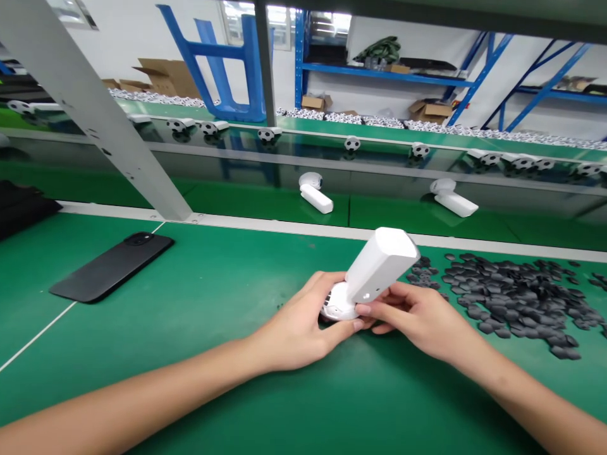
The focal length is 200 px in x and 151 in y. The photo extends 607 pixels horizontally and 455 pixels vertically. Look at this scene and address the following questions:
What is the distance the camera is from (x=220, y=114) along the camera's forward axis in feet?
3.255

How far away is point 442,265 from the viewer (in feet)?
1.134

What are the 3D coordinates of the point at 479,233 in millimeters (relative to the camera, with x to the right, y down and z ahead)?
(426, 19, 437)

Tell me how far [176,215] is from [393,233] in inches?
15.66

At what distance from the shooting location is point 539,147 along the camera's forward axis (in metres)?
1.594

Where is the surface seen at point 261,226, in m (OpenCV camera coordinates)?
(-0.079, -0.001, 0.388)

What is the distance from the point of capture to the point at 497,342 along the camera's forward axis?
9.85 inches

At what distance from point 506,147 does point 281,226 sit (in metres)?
2.506

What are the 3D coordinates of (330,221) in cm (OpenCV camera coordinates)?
(6.6, -2.0, 45.6)

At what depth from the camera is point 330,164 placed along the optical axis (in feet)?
2.712

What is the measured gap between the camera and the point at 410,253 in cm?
14.2

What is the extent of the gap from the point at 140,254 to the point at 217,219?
141mm

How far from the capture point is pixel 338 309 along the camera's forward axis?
0.218 m

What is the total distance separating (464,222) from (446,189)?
124mm

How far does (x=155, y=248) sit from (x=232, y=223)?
13.2 centimetres

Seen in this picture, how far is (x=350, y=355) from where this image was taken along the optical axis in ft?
0.782

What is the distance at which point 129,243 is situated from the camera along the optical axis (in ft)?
1.186
